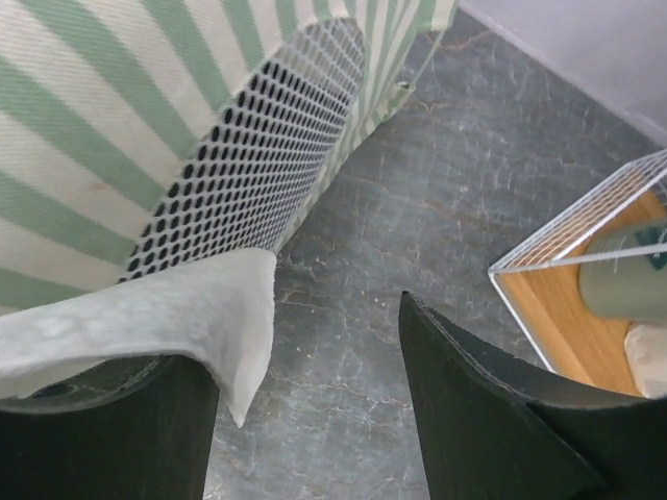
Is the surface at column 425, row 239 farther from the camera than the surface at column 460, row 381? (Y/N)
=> Y.
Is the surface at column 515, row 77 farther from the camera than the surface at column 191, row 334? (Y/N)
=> Y.
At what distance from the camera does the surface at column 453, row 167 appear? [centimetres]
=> 41.7
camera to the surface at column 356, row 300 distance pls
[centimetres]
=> 38.1
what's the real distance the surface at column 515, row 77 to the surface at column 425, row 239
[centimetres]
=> 19.2
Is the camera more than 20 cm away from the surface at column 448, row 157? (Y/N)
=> Y.
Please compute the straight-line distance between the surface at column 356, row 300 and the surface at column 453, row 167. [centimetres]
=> 15.4
